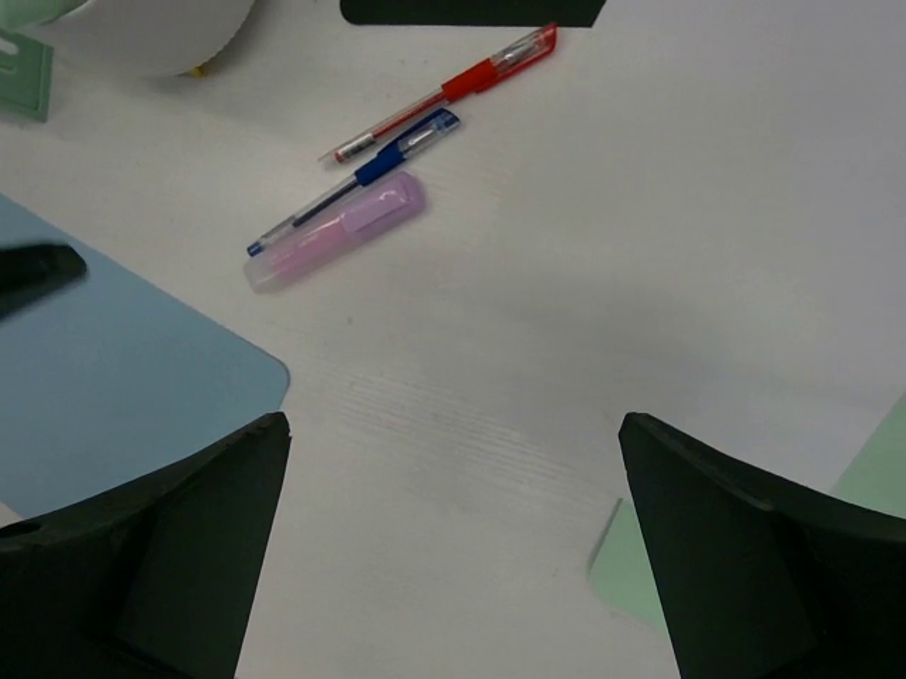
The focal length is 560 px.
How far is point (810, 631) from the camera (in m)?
0.070
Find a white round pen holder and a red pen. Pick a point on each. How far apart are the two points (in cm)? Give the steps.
White round pen holder: at (133, 36), depth ≈ 27.3 cm
Red pen: at (540, 43), depth ≈ 28.3 cm
Difference across the image ≈ 20.3 cm
Depth difference = 28.3 - 27.3 = 1.0 cm
Straight-line distance = sqrt(difference across the image^2 + depth difference^2) = sqrt(20.3^2 + 1.0^2) = 20.3 cm
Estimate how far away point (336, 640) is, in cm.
36.0
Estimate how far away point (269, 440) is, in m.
0.136
